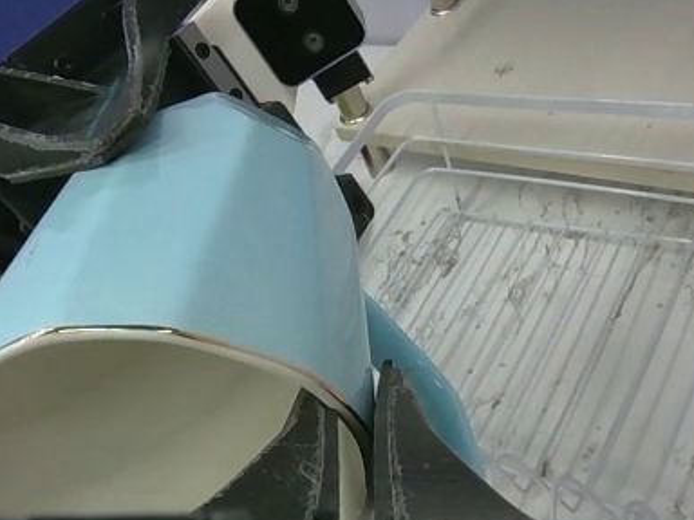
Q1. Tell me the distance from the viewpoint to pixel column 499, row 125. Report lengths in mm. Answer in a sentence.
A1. The camera depth at pixel column 499, row 125 is 537 millimeters.

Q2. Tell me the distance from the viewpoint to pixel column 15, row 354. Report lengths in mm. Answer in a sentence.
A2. The camera depth at pixel column 15, row 354 is 113 millimeters.

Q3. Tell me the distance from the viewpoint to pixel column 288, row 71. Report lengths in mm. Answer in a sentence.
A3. The camera depth at pixel column 288, row 71 is 288 millimeters.

